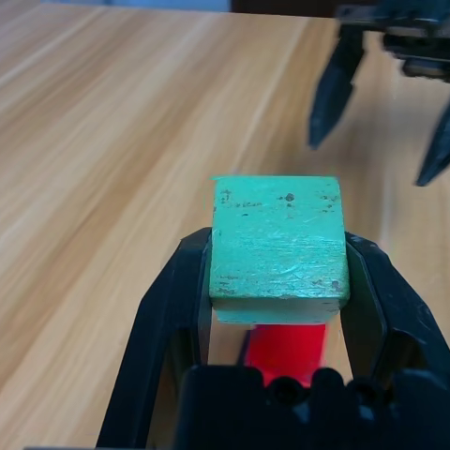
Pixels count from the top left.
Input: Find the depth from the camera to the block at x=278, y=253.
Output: About 4.2 in.
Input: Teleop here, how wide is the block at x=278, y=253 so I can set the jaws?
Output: Best guess: 1.5 in.
